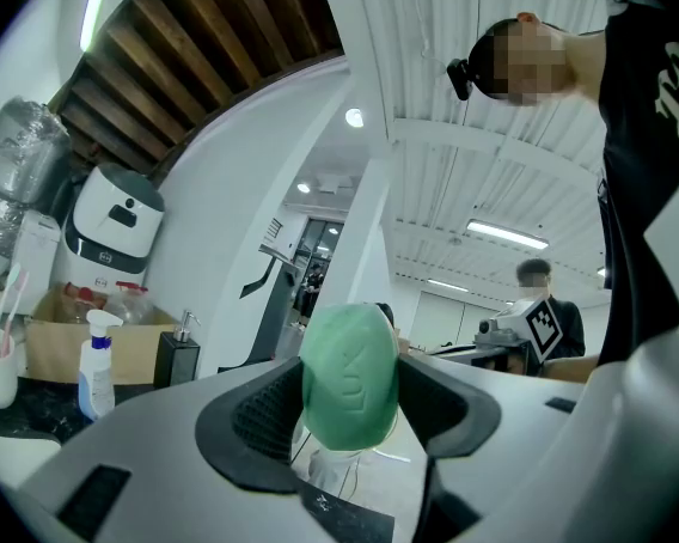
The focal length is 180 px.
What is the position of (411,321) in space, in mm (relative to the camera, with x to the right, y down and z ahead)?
(2193, 1521, 5151)

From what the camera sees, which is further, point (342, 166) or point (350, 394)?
point (342, 166)

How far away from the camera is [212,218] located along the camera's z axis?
77.3 cm

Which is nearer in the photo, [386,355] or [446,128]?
[386,355]

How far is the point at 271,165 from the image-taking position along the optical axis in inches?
29.55

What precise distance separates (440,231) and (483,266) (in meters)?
1.505

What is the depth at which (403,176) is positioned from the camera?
205.8 cm

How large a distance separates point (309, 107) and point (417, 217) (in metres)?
2.423

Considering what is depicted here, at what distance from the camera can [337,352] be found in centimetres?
8.6

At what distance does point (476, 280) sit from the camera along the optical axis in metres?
3.844

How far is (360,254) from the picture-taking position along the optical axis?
1.422m

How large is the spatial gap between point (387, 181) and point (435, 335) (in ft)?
16.476

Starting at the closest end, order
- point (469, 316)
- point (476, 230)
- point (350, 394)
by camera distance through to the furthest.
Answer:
point (350, 394), point (476, 230), point (469, 316)

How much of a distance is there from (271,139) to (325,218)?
5.956m

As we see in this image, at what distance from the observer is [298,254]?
258.99 inches

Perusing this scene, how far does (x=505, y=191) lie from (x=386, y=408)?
2603 mm

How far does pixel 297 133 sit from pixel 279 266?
2.721 ft

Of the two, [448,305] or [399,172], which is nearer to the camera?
[399,172]

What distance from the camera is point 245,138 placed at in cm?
95.3

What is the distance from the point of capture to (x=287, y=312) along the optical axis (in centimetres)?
140.1

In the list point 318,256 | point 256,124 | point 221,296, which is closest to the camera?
point 221,296

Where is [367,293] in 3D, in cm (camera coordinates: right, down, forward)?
(81.1, 64.3, 514.5)

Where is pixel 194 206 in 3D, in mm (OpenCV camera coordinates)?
(-866, -384, 881)
